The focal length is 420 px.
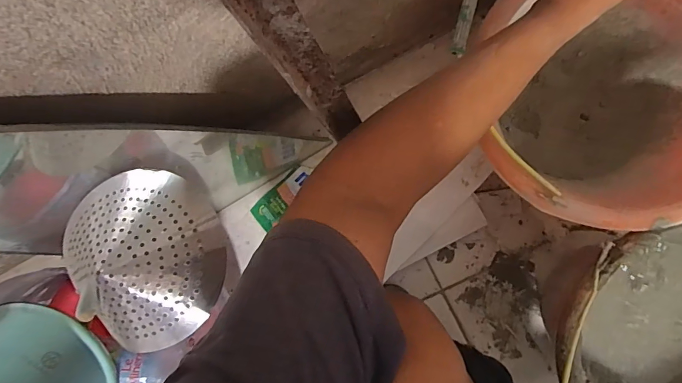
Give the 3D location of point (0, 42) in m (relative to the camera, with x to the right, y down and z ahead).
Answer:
(-0.237, -0.104, 0.289)

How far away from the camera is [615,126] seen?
577mm

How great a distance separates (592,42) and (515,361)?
46.7 centimetres

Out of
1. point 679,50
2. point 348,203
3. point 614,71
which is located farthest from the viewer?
point 614,71

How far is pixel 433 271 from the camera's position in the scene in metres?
0.63

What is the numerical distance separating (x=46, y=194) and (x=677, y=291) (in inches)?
30.46

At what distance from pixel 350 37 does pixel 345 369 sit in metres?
0.44

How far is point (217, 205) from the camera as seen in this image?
2.191 ft

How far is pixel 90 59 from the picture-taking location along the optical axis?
0.35 meters

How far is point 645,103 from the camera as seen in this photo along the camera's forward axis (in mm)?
561

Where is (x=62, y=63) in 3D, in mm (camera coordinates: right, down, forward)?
(-226, -104, 337)

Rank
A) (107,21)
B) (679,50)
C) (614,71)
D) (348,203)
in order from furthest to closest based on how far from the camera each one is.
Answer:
(614,71) → (679,50) → (107,21) → (348,203)

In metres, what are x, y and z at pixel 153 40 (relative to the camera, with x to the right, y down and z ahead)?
(-0.164, -0.132, 0.365)

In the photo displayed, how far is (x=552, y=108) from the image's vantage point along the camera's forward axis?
580mm

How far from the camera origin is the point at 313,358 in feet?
0.66

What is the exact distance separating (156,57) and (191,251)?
0.607ft

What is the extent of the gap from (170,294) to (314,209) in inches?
7.74

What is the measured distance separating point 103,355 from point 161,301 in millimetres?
134

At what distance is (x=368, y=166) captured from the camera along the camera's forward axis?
289mm

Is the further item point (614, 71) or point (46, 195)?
point (614, 71)

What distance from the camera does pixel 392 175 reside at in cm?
29.1

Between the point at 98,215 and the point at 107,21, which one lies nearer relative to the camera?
the point at 107,21

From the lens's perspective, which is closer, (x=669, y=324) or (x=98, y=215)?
(x=98, y=215)
